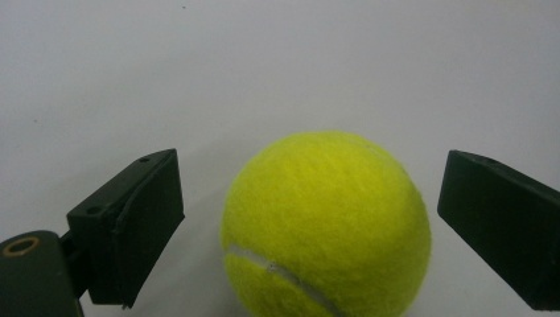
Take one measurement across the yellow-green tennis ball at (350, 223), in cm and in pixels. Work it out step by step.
True size ~ 5.8 cm
Edges: (222, 223), (428, 223)
Size in the image = 428 - 222 = 206 px
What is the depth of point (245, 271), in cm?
7.4
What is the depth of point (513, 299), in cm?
13.5
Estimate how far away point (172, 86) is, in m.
0.15
